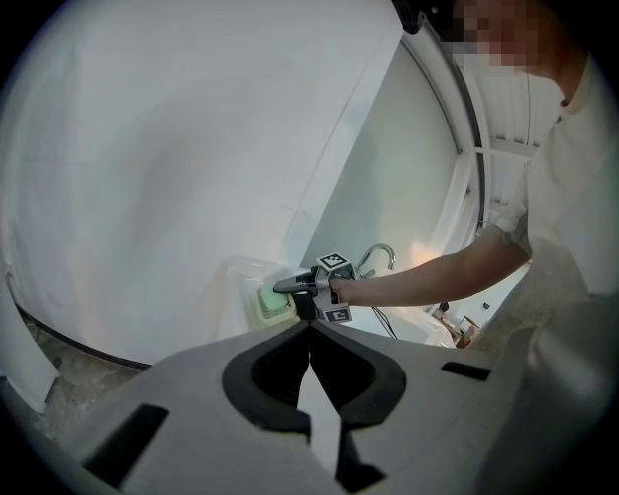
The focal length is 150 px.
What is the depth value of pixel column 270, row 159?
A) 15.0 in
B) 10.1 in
A
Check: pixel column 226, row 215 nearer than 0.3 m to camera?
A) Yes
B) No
B
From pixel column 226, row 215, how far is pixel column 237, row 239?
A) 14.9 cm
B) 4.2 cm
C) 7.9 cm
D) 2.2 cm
C
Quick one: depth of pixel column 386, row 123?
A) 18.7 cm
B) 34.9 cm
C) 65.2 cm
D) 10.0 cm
C
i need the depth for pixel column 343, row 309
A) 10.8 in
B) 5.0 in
A
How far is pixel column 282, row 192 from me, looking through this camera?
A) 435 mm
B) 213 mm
A
